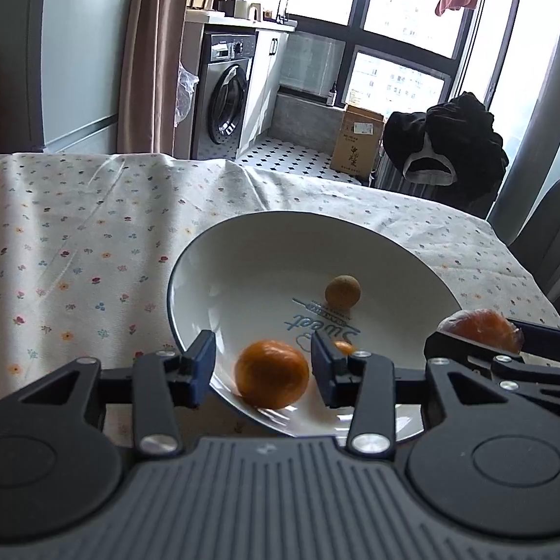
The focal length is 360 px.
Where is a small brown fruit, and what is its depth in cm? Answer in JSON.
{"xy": [343, 292], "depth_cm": 25.4}
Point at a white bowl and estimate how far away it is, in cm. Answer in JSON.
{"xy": [221, 263], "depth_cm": 25.4}
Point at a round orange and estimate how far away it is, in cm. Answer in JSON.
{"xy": [272, 373], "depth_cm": 16.8}
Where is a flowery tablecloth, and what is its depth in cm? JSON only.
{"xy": [26, 257], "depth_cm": 23.8}
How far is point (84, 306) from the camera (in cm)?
22.4
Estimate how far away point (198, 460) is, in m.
0.06
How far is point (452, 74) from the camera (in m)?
2.12
